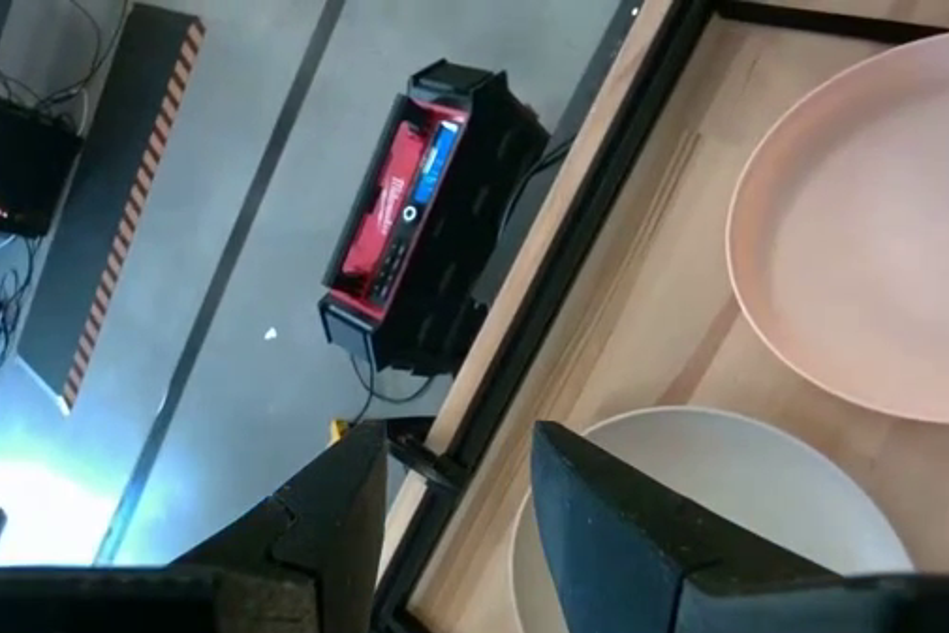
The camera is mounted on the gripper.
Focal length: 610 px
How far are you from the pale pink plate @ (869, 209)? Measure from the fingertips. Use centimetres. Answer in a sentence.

Measured at the fingertips, my distance to the pale pink plate @ (869, 209) is 32.2 cm.

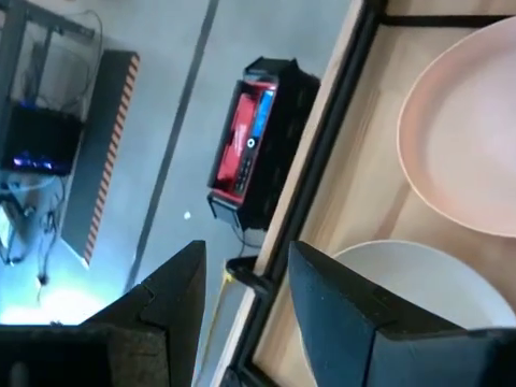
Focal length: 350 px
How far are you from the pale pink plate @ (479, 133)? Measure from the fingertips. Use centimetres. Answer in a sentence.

Measured at the fingertips, my distance to the pale pink plate @ (479, 133) is 32.1 cm.

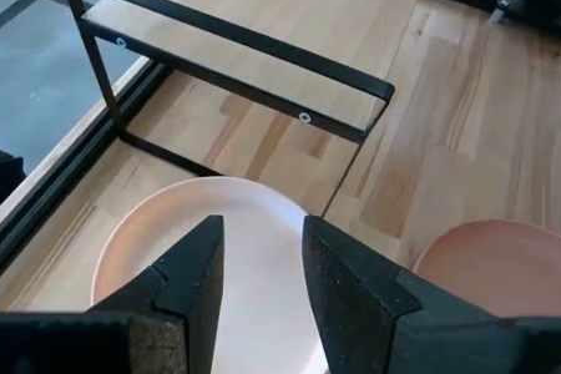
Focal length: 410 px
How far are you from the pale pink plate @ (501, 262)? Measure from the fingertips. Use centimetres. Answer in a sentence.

Measured at the fingertips, my distance to the pale pink plate @ (501, 262) is 32.5 cm.

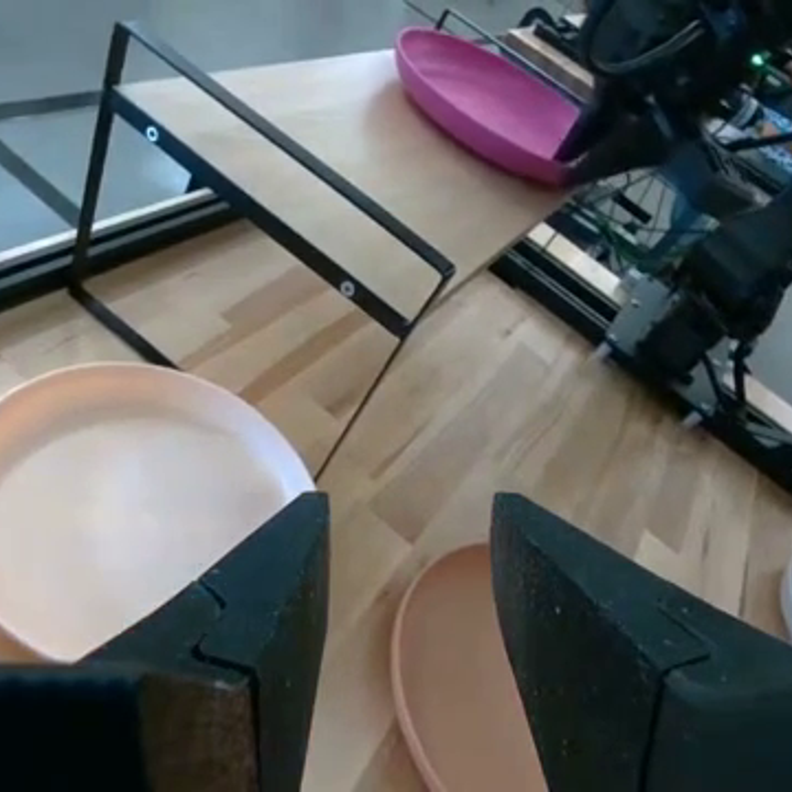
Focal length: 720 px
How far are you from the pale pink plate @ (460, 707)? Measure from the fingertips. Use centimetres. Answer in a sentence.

Measured at the fingertips, my distance to the pale pink plate @ (460, 707) is 30.8 cm.

